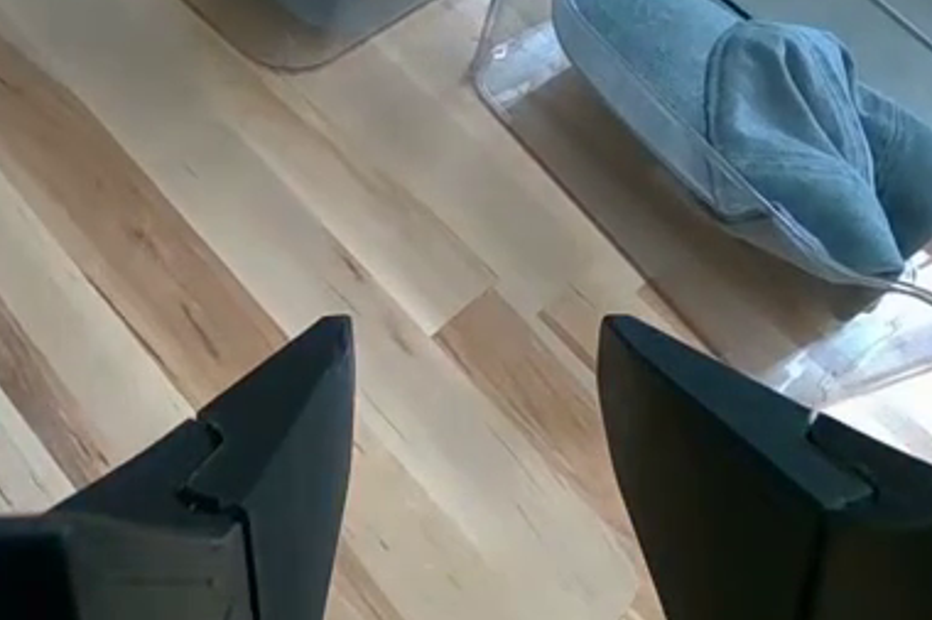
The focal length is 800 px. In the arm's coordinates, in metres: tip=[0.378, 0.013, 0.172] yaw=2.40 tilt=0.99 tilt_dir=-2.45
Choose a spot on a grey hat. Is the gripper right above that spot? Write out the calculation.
Grey hat: pixel (719, 82)
Where the gripper would land: (331, 589)
Offset right in the image ≈ 0.143 m
Offset up in the image ≈ 0.188 m
Image right, in the arm's axes = (cos(yaw), sin(yaw)) = (cos(2.40), sin(2.40)) = (-0.737, 0.675)
Image up, in the arm's axes = (-sin(yaw), cos(yaw)) = (-0.675, -0.737)
Move = offset right × image right + offset up × image up = 0.143 × (-0.737, 0.675) + 0.188 × (-0.675, -0.737) = (-0.232, -0.042) m
Target = tip + move = (0.378, 0.013) + (-0.232, -0.042) = (0.146, -0.029) m
Distance to move = √((-0.232)² + (-0.042)²) = 0.236 m
Lined up (within 0.02 m)? 0.236 ≥ 0.02, so no
